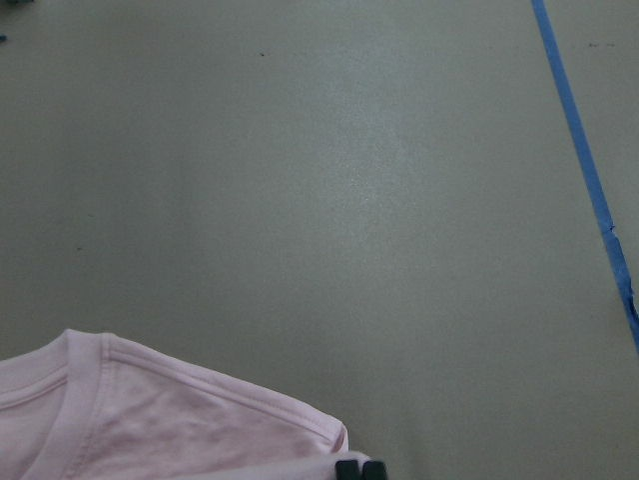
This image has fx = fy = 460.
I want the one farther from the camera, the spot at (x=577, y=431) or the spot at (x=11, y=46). the spot at (x=11, y=46)
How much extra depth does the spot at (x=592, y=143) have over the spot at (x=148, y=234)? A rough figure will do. 42 mm
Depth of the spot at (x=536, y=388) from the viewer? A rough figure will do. 260 mm
